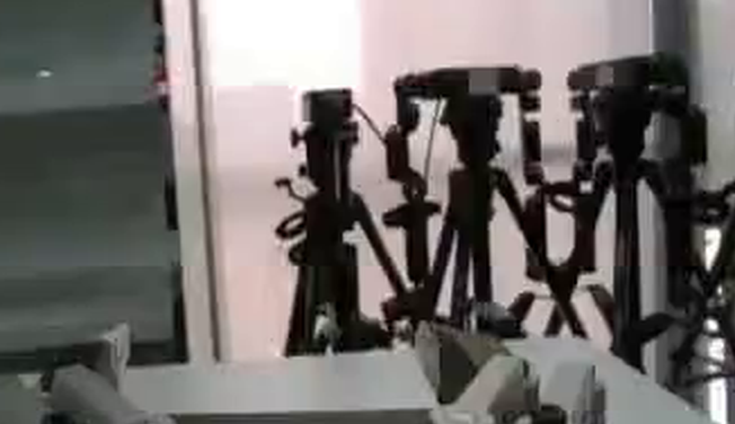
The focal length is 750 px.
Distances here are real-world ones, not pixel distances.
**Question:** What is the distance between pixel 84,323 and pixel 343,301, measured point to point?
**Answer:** 0.4 m

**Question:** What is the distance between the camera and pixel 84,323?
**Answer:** 1.1 m

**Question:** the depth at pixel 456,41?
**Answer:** 1.7 m

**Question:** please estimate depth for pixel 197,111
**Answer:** 1.5 m

